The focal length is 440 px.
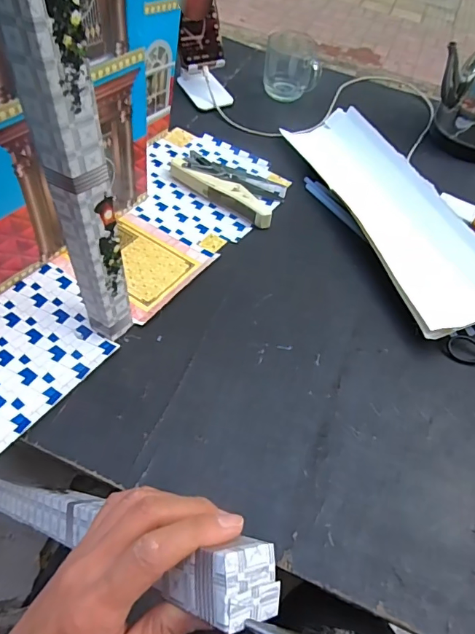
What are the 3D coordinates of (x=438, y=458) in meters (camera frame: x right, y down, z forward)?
(0.180, 0.127, 0.392)

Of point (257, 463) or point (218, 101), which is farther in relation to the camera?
point (218, 101)

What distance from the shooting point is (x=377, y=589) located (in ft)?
1.08

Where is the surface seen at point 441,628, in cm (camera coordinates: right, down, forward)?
(14.7, 22.5, 31.7)

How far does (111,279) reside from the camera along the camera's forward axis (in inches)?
15.61

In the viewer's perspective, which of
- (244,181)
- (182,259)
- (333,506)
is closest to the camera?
(333,506)

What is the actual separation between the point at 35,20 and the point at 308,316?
0.35m

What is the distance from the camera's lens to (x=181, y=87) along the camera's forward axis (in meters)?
0.74

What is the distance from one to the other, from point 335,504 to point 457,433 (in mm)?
135

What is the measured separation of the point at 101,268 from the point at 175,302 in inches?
4.82

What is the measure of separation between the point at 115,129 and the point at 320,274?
0.913 ft

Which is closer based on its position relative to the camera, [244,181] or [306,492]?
[306,492]

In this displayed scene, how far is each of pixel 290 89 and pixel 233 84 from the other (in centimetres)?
10.5

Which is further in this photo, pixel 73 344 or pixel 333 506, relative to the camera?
pixel 73 344

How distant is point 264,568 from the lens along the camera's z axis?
20.4 centimetres

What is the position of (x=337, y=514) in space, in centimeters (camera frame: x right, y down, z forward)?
(8.2, 16.2, 36.1)

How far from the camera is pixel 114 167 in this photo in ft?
1.65

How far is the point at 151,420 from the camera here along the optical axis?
1.311 ft

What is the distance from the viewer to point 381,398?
42.3cm

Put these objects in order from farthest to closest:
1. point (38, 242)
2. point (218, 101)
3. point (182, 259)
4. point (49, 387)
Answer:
point (218, 101) > point (182, 259) > point (38, 242) > point (49, 387)

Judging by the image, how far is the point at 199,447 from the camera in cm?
38.7

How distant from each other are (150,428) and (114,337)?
0.10 metres

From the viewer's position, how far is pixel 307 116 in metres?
0.73
